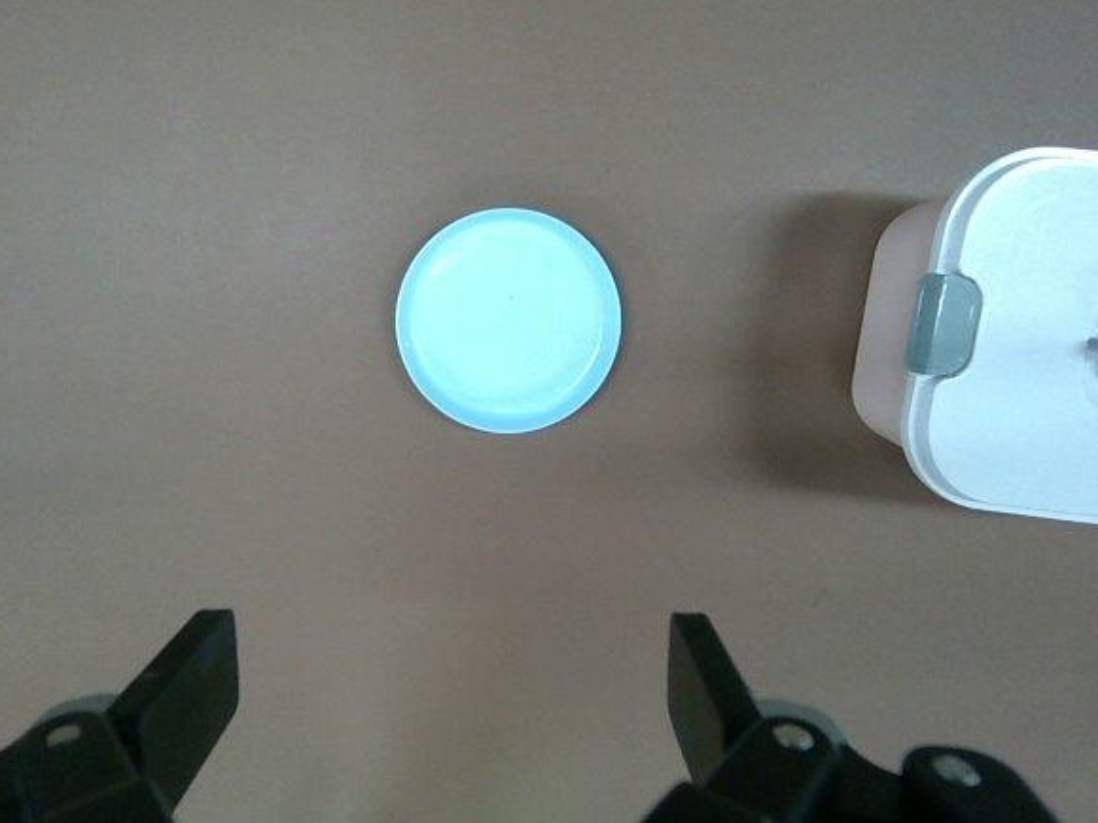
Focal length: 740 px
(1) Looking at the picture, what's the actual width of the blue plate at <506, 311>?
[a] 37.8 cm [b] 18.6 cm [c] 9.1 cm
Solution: b
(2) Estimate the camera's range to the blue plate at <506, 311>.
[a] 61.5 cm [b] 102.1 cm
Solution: a
